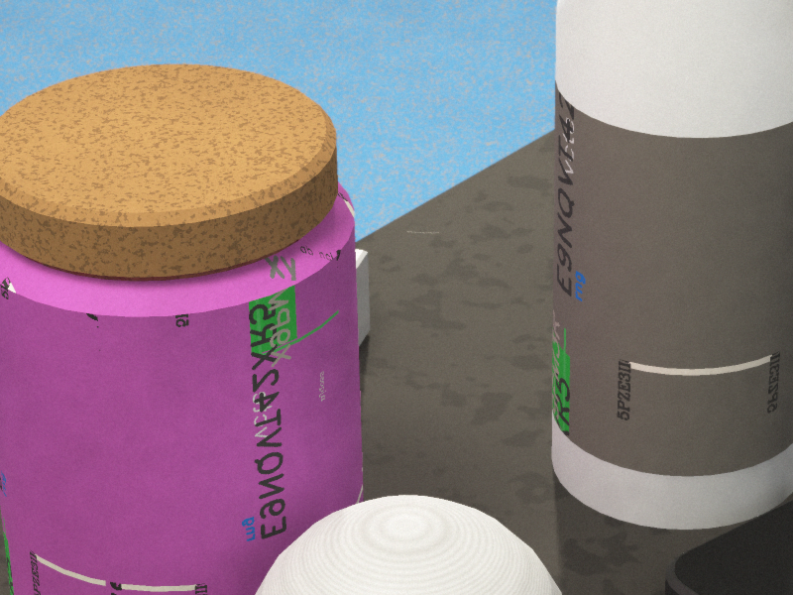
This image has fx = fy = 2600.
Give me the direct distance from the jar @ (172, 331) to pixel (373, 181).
~1.660 m

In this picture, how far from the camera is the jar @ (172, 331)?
That's 0.505 m.

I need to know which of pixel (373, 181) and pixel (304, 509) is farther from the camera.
Pixel (373, 181), by depth.

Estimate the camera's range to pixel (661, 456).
The camera is 0.604 m from pixel (661, 456).

